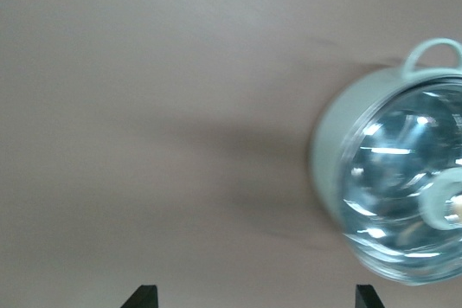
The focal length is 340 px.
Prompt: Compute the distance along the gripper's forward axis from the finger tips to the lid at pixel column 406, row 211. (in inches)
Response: Close to 9 inches.

